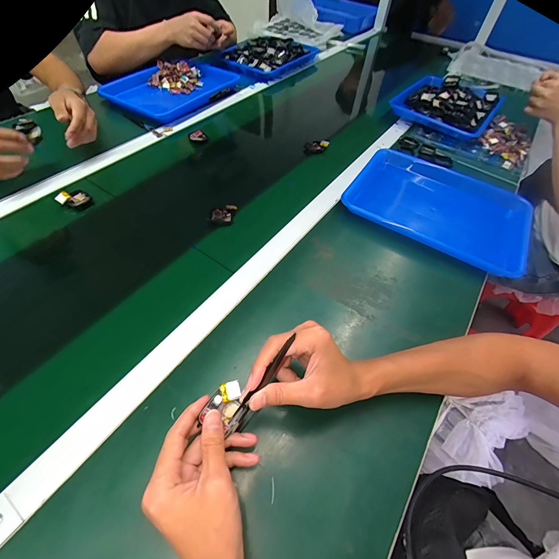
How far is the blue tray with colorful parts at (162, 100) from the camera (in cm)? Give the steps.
Opposite edges: (98, 93), (240, 77)
Real size ≈ 40.4 cm
Size in the image = √((240 - 98)² + (93 - 77)²) = 143 px
Focal length ≈ 300 px
Depth = focal length · real size / size in the image = 300 · 40.4 / 143 = 84.8 cm
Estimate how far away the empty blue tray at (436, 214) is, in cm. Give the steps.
Opposite edges: (349, 185), (526, 265)
Real size ≈ 39.5 cm
Size in the image = √((526 - 349)² + (265 - 185)²) = 194 px
Depth = focal length · real size / size in the image = 300 · 39.5 / 194 = 61.1 cm
